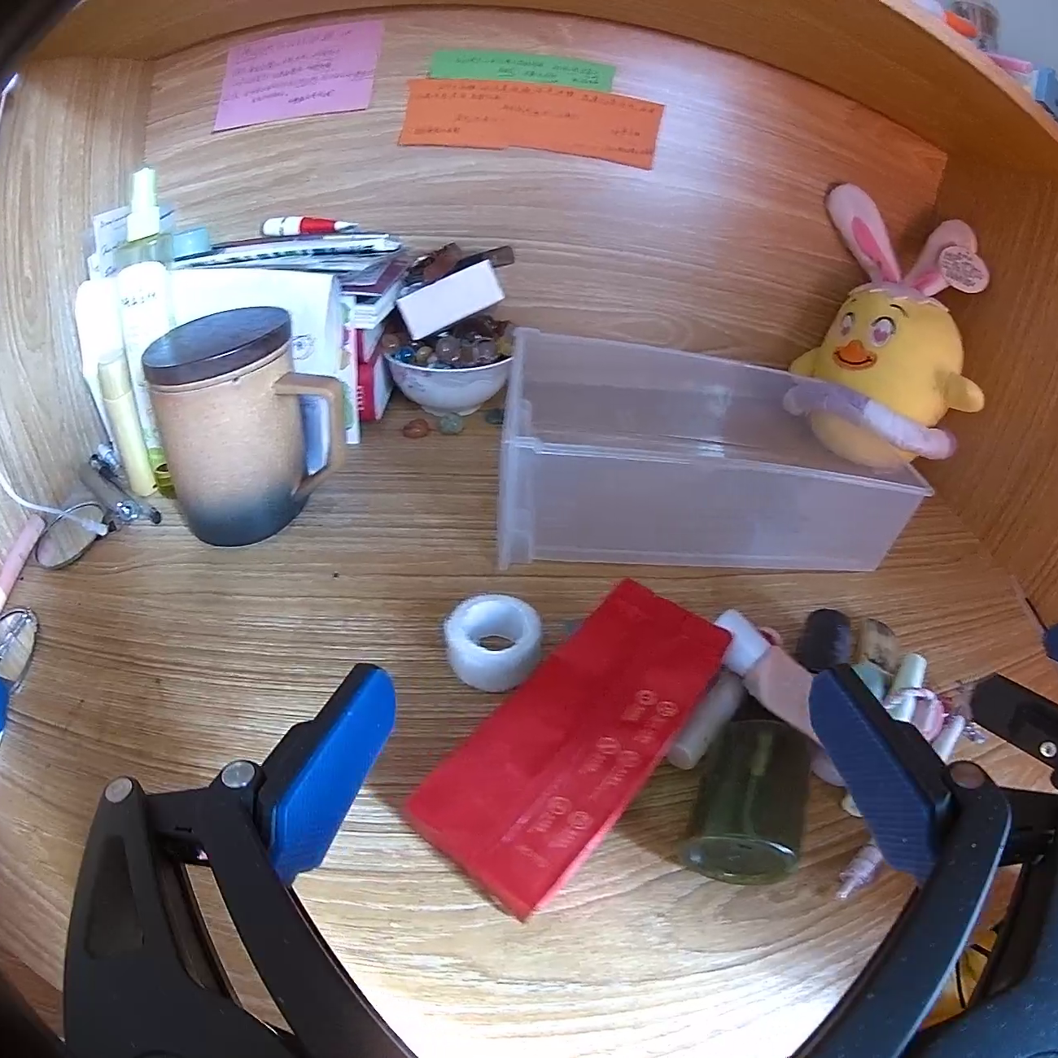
### How far off is the white tape roll at (483, 615) from the red pouch at (542, 780)?
8.2 cm

### What's the white tape roll's width?
3.8 cm

### The red pouch or the yellow plush chick at (894, 347), which one's closer?
the red pouch

